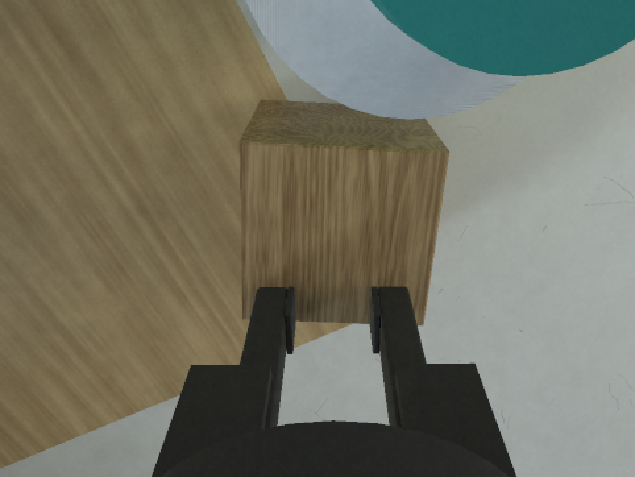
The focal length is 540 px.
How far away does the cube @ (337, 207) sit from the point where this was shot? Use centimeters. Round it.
17 centimeters from the camera.
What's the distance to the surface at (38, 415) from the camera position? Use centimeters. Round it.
29 centimeters from the camera.
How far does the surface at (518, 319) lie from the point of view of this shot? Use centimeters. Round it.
That's 27 centimeters.
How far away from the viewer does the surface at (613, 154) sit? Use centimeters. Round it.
Estimated at 23 centimeters.
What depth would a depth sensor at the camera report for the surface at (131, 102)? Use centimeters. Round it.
The depth is 22 centimeters.
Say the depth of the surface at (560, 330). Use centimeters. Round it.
That's 27 centimeters.
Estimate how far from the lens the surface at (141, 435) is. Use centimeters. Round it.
About 30 centimeters.
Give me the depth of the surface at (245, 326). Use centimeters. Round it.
Approximately 27 centimeters.
